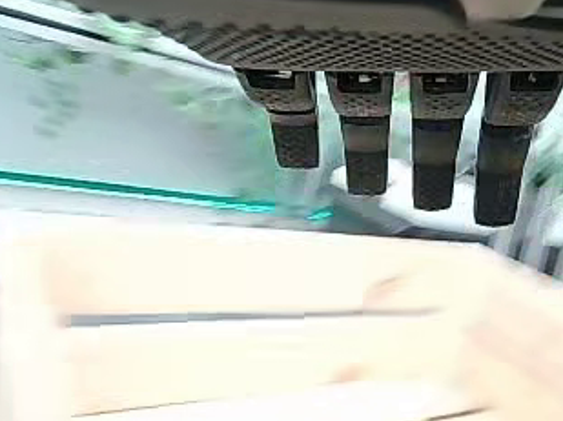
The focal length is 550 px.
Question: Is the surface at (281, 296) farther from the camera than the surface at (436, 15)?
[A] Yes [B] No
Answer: A

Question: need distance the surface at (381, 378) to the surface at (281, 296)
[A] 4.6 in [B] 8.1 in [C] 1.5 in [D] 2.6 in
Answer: A

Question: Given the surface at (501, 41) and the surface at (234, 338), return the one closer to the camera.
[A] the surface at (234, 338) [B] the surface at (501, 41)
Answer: B

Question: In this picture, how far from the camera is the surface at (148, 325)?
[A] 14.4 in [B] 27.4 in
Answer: A

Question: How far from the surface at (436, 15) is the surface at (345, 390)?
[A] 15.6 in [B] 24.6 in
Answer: A

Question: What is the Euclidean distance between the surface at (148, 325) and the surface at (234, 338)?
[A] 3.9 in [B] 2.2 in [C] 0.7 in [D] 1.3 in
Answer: B

